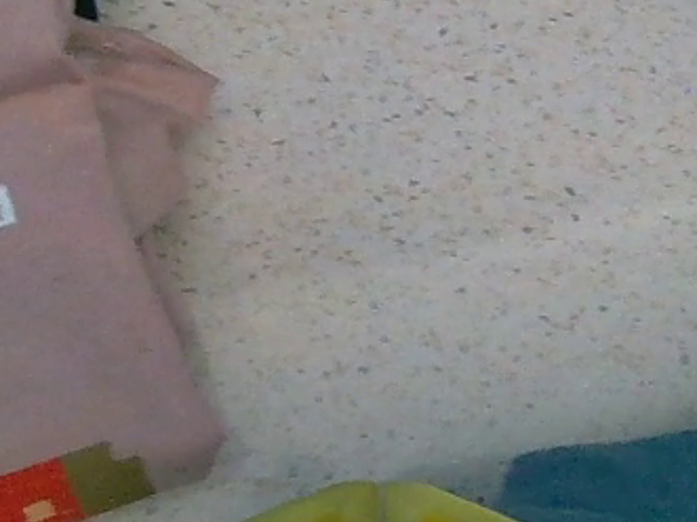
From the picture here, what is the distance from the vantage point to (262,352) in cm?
32.3

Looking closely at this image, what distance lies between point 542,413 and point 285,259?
0.390 ft

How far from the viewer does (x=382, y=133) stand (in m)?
0.35

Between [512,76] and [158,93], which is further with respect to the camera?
[512,76]

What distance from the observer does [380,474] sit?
1.032ft

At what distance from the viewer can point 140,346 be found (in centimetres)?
24.6

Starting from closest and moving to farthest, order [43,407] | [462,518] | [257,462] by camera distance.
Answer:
[462,518]
[43,407]
[257,462]

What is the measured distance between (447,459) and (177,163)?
15.1 centimetres

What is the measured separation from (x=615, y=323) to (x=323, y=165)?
0.14m

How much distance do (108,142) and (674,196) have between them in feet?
0.77

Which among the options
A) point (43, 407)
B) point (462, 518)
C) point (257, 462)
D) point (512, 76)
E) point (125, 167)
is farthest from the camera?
point (512, 76)

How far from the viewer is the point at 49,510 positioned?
237 mm

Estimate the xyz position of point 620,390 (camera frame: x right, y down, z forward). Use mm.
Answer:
(109, 52, 329)

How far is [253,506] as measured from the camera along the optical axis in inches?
12.15

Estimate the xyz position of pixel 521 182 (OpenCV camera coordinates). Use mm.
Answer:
(74, -34, 348)

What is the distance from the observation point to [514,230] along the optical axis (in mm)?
343

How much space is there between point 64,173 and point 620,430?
0.23 meters

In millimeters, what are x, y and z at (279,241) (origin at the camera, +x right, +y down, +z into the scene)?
(-28, -8, 335)

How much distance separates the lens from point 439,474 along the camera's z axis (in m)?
0.32

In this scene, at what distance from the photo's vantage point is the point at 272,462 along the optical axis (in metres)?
0.31

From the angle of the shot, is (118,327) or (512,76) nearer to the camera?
(118,327)

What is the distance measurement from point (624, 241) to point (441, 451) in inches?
4.66

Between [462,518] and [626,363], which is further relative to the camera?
[626,363]
